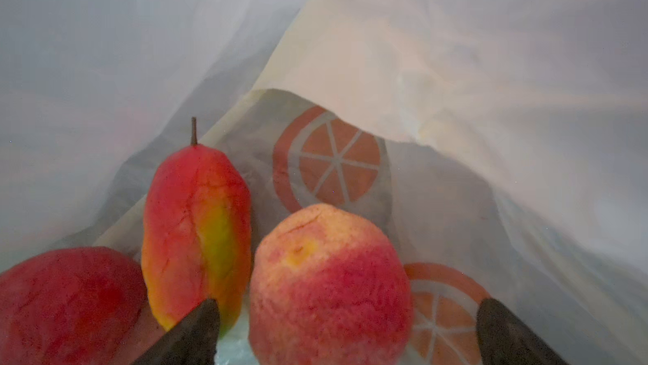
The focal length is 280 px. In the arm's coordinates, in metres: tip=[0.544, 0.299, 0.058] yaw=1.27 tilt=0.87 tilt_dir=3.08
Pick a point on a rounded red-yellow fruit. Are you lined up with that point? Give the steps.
Rounded red-yellow fruit: at (328, 295)
Spot straight below the gripper: (349, 307)
Offset right in the image: about -0.005 m
Offset up in the image: about 0.004 m
Image right, in the arm's axes = (cos(yaw), sin(yaw)) = (cos(1.27), sin(1.27)) = (0.296, 0.955)
Image up, in the arm's axes = (-sin(yaw), cos(yaw)) = (-0.955, 0.296)
Move = offset right * image right + offset up * image up = -0.005 * (0.296, 0.955) + 0.004 * (-0.955, 0.296) = (-0.005, -0.004) m
Goal = tip + move = (0.544, 0.299) + (-0.005, -0.004) = (0.539, 0.295) m
Distance to move = sqrt((-0.005)^2 + (-0.004)^2) = 0.006 m
Lined up (within 0.02 m)? 0.006 < 0.02, so yes
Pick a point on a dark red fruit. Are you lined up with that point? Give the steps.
Dark red fruit: at (49, 319)
Spot straight below the gripper: (349, 307)
Offset right in the image: about -0.127 m
Offset up in the image: about -0.009 m
Image right, in the arm's axes = (cos(yaw), sin(yaw)) = (cos(1.27), sin(1.27)) = (0.296, 0.955)
Image up, in the arm's axes = (-sin(yaw), cos(yaw)) = (-0.955, 0.296)
Move = offset right * image right + offset up * image up = -0.127 * (0.296, 0.955) + (-0.009) * (-0.955, 0.296) = (-0.029, -0.124) m
Goal = tip + move = (0.544, 0.299) + (-0.029, -0.124) = (0.515, 0.175) m
Distance to move = sqrt((-0.029)^2 + (-0.124)^2) = 0.127 m
Lined up (within 0.02 m)? 0.127 >= 0.02, so no
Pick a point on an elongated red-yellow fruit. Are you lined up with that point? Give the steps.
Elongated red-yellow fruit: at (198, 237)
Spot straight below the gripper: (349, 307)
Offset right in the image: about -0.063 m
Offset up in the image: about 0.021 m
Image right, in the arm's axes = (cos(yaw), sin(yaw)) = (cos(1.27), sin(1.27)) = (0.296, 0.955)
Image up, in the arm's axes = (-sin(yaw), cos(yaw)) = (-0.955, 0.296)
Move = offset right * image right + offset up * image up = -0.063 * (0.296, 0.955) + 0.021 * (-0.955, 0.296) = (-0.039, -0.054) m
Goal = tip + move = (0.544, 0.299) + (-0.039, -0.054) = (0.505, 0.245) m
Distance to move = sqrt((-0.039)^2 + (-0.054)^2) = 0.067 m
Lined up (within 0.02 m)? 0.067 >= 0.02, so no
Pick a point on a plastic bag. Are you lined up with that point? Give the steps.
Plastic bag: at (512, 68)
Spot straight below the gripper: (349, 307)
Offset right in the image: about 0.079 m
Offset up in the image: about 0.104 m
Image right, in the arm's axes = (cos(yaw), sin(yaw)) = (cos(1.27), sin(1.27)) = (0.296, 0.955)
Image up, in the arm's axes = (-sin(yaw), cos(yaw)) = (-0.955, 0.296)
Move = offset right * image right + offset up * image up = 0.079 * (0.296, 0.955) + 0.104 * (-0.955, 0.296) = (-0.076, 0.106) m
Goal = tip + move = (0.544, 0.299) + (-0.076, 0.106) = (0.468, 0.405) m
Distance to move = sqrt((-0.076)^2 + 0.106^2) = 0.130 m
Lined up (within 0.02 m)? 0.130 >= 0.02, so no
